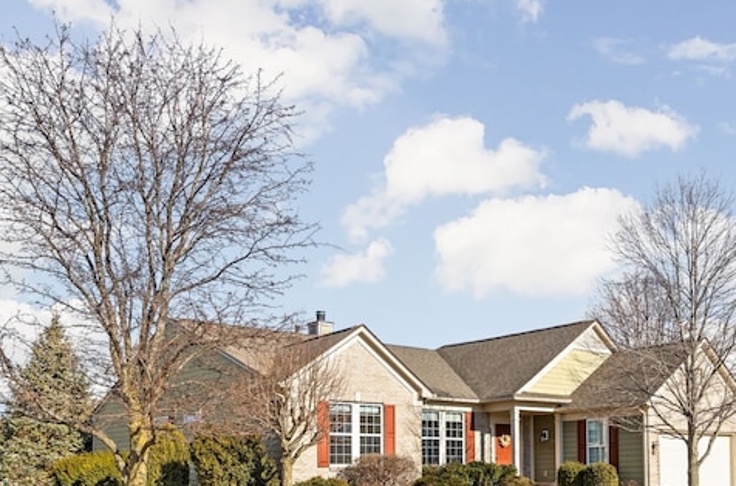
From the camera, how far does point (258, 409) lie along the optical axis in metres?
25.3

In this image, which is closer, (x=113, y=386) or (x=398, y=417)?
(x=113, y=386)

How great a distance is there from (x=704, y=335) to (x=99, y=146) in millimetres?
15743

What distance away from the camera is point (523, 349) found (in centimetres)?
3632

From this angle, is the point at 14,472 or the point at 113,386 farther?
the point at 14,472

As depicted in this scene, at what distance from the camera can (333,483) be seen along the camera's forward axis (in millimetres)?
26592

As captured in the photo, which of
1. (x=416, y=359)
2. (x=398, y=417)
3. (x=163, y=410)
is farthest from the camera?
(x=416, y=359)

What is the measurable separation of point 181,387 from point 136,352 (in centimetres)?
170

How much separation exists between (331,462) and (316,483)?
256 cm

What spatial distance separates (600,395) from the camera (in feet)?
106

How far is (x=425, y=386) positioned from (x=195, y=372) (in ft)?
24.6

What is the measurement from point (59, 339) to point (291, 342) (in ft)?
19.6

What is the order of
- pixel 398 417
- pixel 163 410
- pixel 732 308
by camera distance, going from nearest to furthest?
1. pixel 163 410
2. pixel 732 308
3. pixel 398 417

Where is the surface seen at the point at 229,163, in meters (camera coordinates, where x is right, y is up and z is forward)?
(-2.51, 1.44, 18.36)

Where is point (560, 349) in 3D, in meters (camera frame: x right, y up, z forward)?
(6.66, -3.66, 34.64)

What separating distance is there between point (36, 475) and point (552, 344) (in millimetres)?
18288

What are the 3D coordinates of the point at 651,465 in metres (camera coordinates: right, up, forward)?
(8.92, -6.98, 31.41)

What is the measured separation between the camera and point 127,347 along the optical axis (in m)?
17.3

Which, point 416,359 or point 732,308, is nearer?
point 732,308

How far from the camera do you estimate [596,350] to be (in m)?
35.7

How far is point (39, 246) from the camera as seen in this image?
17340mm

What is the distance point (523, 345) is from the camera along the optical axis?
3663 centimetres

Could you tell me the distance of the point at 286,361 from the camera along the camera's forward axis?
2604 centimetres
